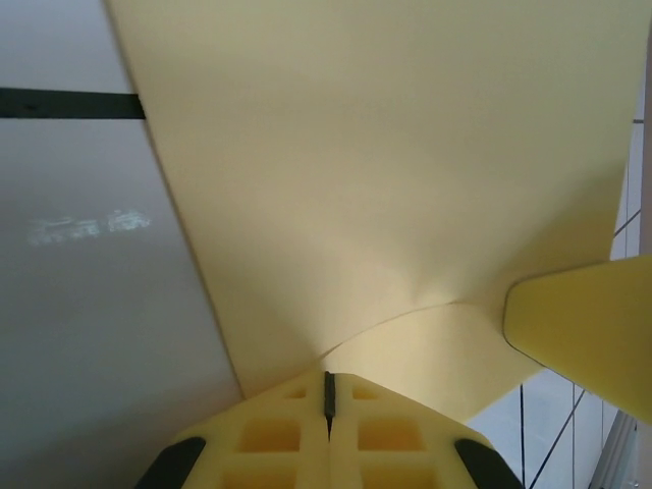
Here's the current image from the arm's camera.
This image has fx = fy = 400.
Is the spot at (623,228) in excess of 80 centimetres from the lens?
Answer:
No.
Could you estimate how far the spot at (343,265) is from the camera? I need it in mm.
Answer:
I'd estimate 99 millimetres.
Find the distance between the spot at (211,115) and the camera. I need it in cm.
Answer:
Around 7.4 centimetres.
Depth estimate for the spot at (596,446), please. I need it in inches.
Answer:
The depth is 13.8 inches.
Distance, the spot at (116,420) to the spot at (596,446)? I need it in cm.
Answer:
Just about 42.2 centimetres.
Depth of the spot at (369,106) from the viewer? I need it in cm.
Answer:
Roughly 9.7 centimetres.
